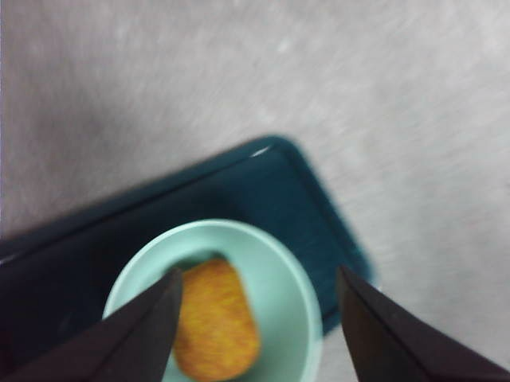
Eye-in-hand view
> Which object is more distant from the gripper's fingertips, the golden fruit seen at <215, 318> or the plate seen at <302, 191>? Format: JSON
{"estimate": "plate"}
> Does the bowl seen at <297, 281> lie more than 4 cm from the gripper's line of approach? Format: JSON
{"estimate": true}
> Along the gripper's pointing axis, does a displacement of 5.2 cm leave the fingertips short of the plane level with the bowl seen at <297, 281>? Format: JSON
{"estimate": true}
